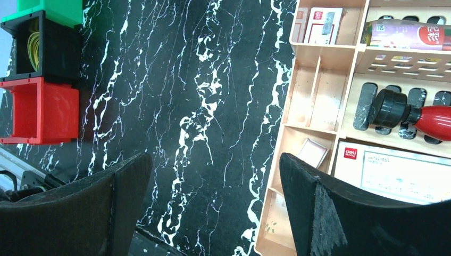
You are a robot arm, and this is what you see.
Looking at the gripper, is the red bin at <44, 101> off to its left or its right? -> Left
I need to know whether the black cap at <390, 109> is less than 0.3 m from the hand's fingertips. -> Yes
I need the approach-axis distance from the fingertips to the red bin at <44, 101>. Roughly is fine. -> 9 in
